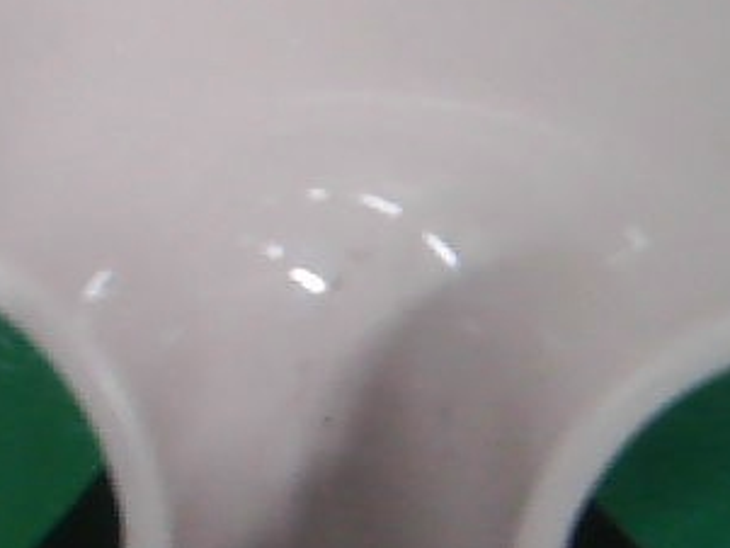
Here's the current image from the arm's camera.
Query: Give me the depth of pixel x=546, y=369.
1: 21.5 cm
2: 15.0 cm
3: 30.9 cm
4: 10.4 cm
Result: 4: 10.4 cm
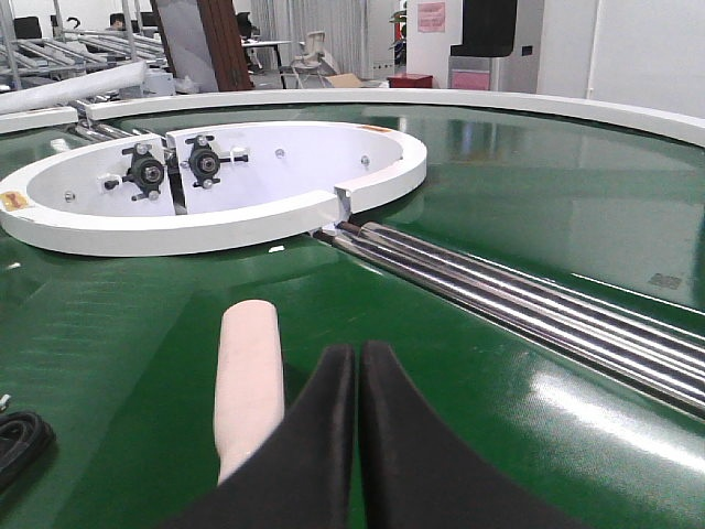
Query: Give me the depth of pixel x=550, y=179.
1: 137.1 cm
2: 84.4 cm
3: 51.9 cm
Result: 2: 84.4 cm
